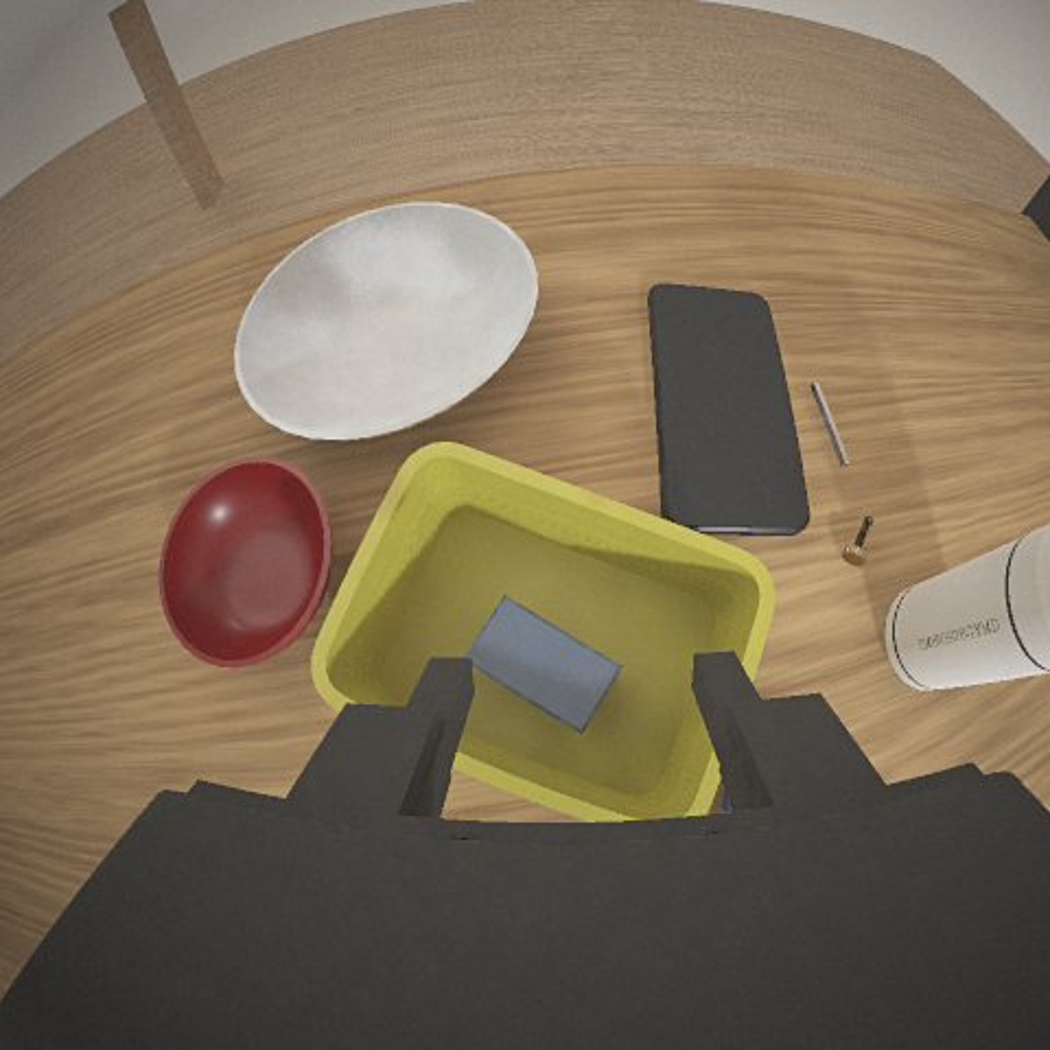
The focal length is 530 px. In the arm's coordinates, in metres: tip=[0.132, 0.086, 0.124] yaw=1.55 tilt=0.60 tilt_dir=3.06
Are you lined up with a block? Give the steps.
Block: pixel (543, 663)
Spot straight below the gripper: (577, 680)
Error right in the image ≈ -0.011 m
Error up in the image ≈ 0.007 m
Image right, in the arm's axes = (cos(yaw), sin(yaw)) = (cos(1.55), sin(1.55)) = (0.021, 1.000)
Image up, in the arm's axes = (-sin(yaw), cos(yaw)) = (-1.000, 0.021)
Move = error right × image right + error up × image up = -0.011 × (0.021, 1.000) + 0.007 × (-1.000, 0.021) = (-0.007, -0.011) m
Goal = tip + move = (0.132, 0.086) + (-0.007, -0.011) = (0.125, 0.075) m
Length of the move = √((-0.007)² + (-0.011)²) = 0.013 m
Lined up (within 0.02 m)? 0.013 < 0.02, so yes
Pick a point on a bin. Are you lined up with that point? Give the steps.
Bin: pixel (578, 580)
Spot straight below the gripper: (577, 680)
Error right in the image ≈ 0.003 m
Error up in the image ≈ 0.044 m
Image right, in the arm's axes = (cos(yaw), sin(yaw)) = (cos(1.55), sin(1.55)) = (0.021, 1.000)
Image up, in the arm's axes = (-sin(yaw), cos(yaw)) = (-1.000, 0.021)
Move = error right × image right + error up × image up = 0.003 × (0.021, 1.000) + 0.044 × (-1.000, 0.021) = (-0.044, 0.004) m
Goal = tip + move = (0.132, 0.086) + (-0.044, 0.004) = (0.088, 0.090) m
Length of the move = √((-0.044)² + 0.004²) = 0.044 m
Lined up (within 0.02 m)? 0.044 ≥ 0.02, so no
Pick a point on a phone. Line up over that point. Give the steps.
Phone: pixel (722, 414)
Spot straight below the gripper: (577, 680)
Error right in the image ≈ 0.074 m
Error up in the image ≈ 0.124 m
Image right, in the arm's axes = (cos(yaw), sin(yaw)) = (cos(1.55), sin(1.55)) = (0.021, 1.000)
Image up, in the arm's axes = (-sin(yaw), cos(yaw)) = (-1.000, 0.021)
Move = error right × image right + error up × image up = 0.074 × (0.021, 1.000) + 0.124 × (-1.000, 0.021) = (-0.122, 0.077) m
Goal = tip + move = (0.132, 0.086) + (-0.122, 0.077) = (0.010, 0.163) m
Length of the move = √((-0.122)² + 0.077²) = 0.144 m
Already lined up (within 0.02 m)? 0.144 ≥ 0.02, so no
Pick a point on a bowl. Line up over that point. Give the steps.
Bowl: pixel (246, 563)
Spot straight below the gripper: (577, 680)
Error right in the image ≈ -0.156 m
Error up in the image ≈ 0.051 m
Image right, in the arm's axes = (cos(yaw), sin(yaw)) = (cos(1.55), sin(1.55)) = (0.021, 1.000)
Image up, in the arm's axes = (-sin(yaw), cos(yaw)) = (-1.000, 0.021)
Move = error right × image right + error up × image up = -0.156 × (0.021, 1.000) + 0.051 × (-1.000, 0.021) = (-0.054, -0.155) m
Goal = tip + move = (0.132, 0.086) + (-0.054, -0.155) = (0.078, -0.069) m
Length of the move = √((-0.054)² + (-0.155)²) = 0.164 m
Already lined up (within 0.02 m)? 0.164 ≥ 0.02, so no
